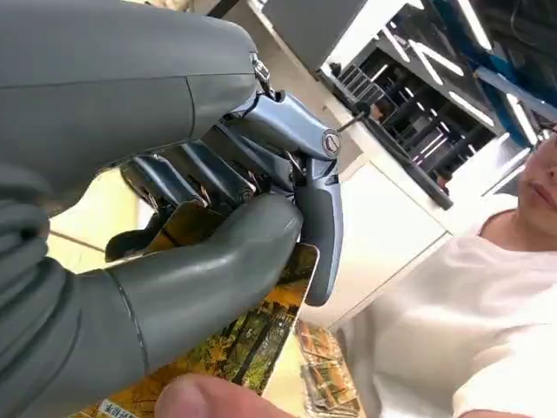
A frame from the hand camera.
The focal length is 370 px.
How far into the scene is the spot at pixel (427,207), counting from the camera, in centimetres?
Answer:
43.1 cm
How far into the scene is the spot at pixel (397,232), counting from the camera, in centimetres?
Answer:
44.8 cm
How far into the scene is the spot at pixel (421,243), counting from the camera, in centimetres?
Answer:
46.9 cm
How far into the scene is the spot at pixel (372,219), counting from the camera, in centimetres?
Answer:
42.7 cm
